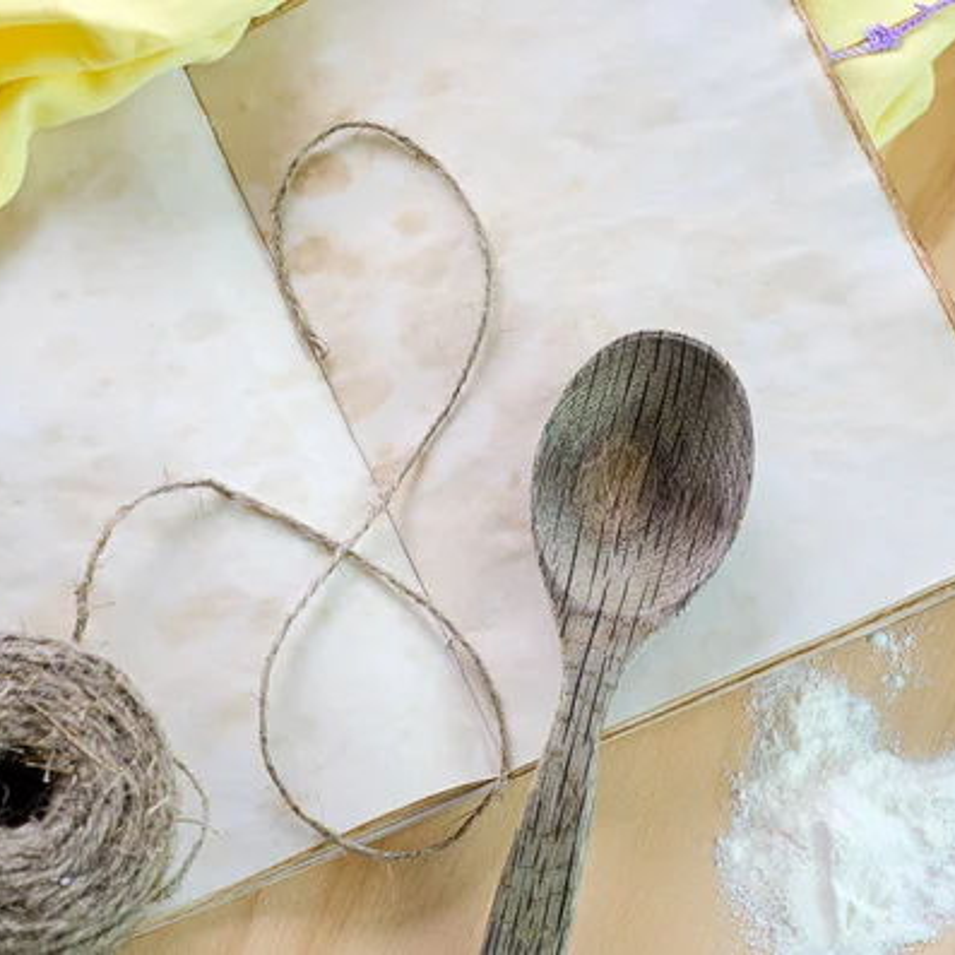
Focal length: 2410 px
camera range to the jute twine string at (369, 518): 26.1 inches.
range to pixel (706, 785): 26.8 inches.
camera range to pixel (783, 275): 26.6 inches.
